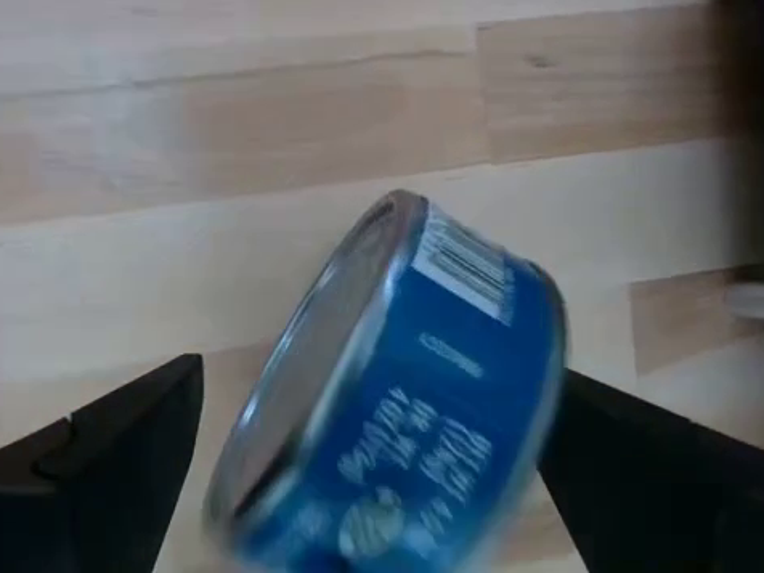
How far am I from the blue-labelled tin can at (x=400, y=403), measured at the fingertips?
approx. 3.4 centimeters
